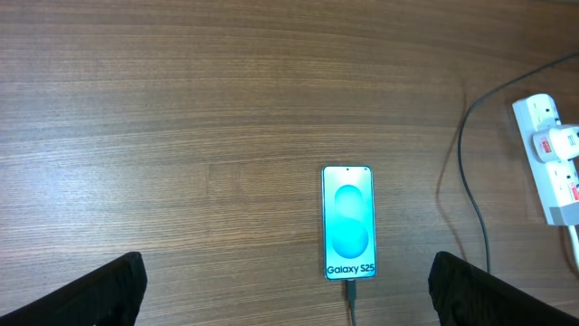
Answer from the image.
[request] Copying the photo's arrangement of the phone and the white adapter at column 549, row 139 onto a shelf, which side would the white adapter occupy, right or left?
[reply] right
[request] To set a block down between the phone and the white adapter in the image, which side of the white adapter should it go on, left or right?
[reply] left
